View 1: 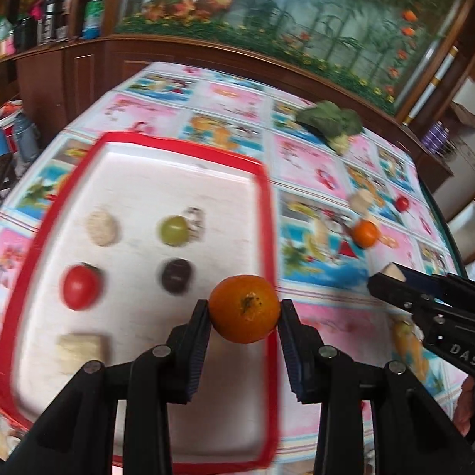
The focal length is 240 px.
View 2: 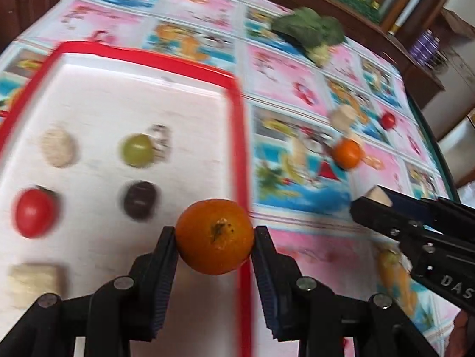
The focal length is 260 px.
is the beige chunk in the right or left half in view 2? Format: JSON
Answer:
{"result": "left"}
